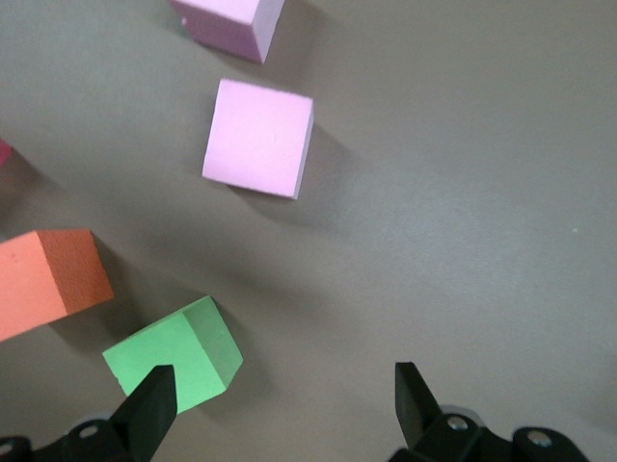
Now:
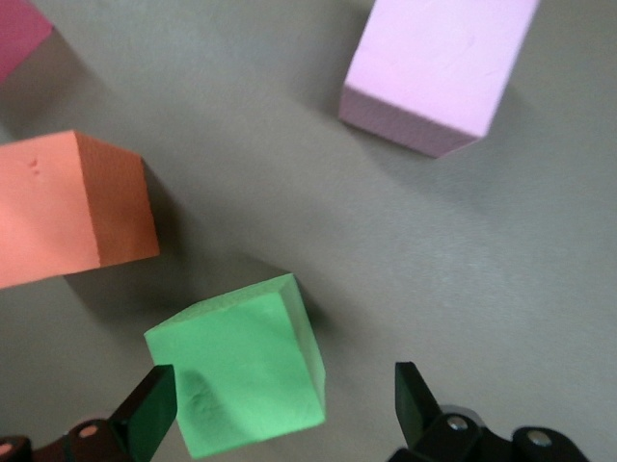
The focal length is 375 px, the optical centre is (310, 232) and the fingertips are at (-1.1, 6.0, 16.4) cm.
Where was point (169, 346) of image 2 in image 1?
[119, 359]
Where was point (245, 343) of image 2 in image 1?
[167, 348]
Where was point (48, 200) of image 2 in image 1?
[25, 278]
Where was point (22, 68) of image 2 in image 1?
out of view
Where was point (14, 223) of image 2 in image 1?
[6, 296]
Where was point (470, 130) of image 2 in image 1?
[284, 192]
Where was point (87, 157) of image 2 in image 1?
[47, 245]
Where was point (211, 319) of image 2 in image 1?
[143, 336]
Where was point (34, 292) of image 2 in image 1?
[27, 338]
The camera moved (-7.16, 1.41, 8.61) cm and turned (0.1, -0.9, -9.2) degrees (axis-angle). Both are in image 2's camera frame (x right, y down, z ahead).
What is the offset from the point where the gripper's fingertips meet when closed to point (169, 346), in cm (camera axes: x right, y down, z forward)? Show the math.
Match in image 1: (119, 359)
Lens distortion: small
Corrected for the turn = (119, 359) rotated by (-0.1, 0.9, 9.2) degrees = (109, 327)
Shift in x = 109 - 169 = -60 px
Pixels from centre = 109 - 310 = -201 px
Depth = (focal length * move right - pixels from centre * move ahead) / shift = (375 * (-7.16) - (-201) * 8.61) / (-60) = (-2685 - (-1730.61)) / (-60) = -954.39 / (-60) = 15.9 cm
Right of the camera = (x - centre x) * depth / focal length = (169 - 310) * 15.9 / 375 = -6.0 cm
Down from the camera = (y - centre y) * depth / focal length = (346 - 232) * 15.9 / 375 = 4.8 cm
Offset = (right, down, depth) - fingertips = (-6.0, 4.8, 15.9) - (-1.1, 6.0, 16.4) = (-4.9, -1.2, -0.5) cm
If I closed now, would that point be between the fingertips? maybe
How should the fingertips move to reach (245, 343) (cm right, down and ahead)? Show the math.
Match in image 1: (167, 348)
Lens distortion: small
Corrected for the turn = (167, 348) rotated by (-0.1, 0.9, 9.2) degrees = (157, 324)
Shift in x = 157 - 245 = -88 px
Pixels from centre = 157 - 310 = -153 px
Depth = (focal length * move right - pixels from centre * move ahead) / shift = (375 * (-7.16) - (-153) * 8.61) / (-88) = (-2685 - (-1317.33)) / (-88) = -1367.67 / (-88) = 15.5 cm
Right of the camera = (x - centre x) * depth / focal length = (245 - 310) * 15.5 / 375 = -2.7 cm
Down from the camera = (y - centre y) * depth / focal length = (343 - 232) * 15.5 / 375 = 4.6 cm
Offset = (right, down, depth) - fingertips = (-2.7, 4.6, 15.5) - (-1.1, 6.0, 16.4) = (-1.6, -1.4, -0.9) cm
If I closed now, would that point be between the fingertips? maybe
